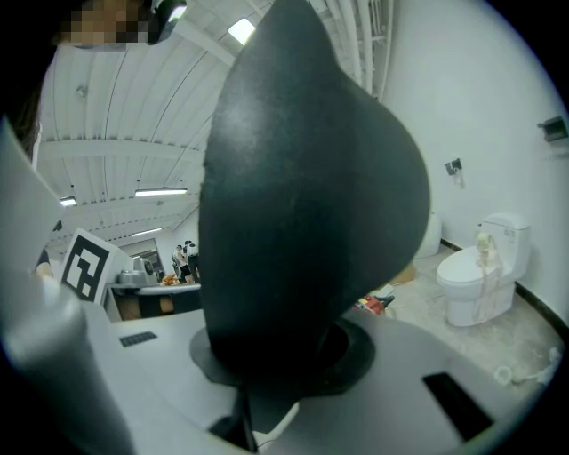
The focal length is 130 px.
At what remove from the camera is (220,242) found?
0.055 m

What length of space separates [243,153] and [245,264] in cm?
5.0

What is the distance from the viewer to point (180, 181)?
264.9 centimetres

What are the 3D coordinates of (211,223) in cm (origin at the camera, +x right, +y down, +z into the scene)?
(-3.3, -0.2, 5.4)

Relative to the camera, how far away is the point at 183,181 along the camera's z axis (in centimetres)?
272.9

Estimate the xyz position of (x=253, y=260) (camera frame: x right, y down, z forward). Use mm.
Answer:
(-13, 14, 55)

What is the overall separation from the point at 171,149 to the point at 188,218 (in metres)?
3.410

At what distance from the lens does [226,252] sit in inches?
2.15

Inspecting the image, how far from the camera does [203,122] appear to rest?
162.4 cm

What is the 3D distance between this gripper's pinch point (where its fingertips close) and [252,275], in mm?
61

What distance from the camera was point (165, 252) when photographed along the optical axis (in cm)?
447.5

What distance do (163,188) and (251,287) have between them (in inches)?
146.52

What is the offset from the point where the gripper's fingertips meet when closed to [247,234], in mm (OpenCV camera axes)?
(-9, -51, -52)

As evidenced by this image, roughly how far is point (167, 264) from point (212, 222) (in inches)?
264.54

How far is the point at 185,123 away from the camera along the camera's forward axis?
1484 mm

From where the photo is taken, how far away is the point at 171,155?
184.9cm

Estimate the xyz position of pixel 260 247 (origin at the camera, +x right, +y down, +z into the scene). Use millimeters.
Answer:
(-11, 8, 55)

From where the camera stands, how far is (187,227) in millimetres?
4583
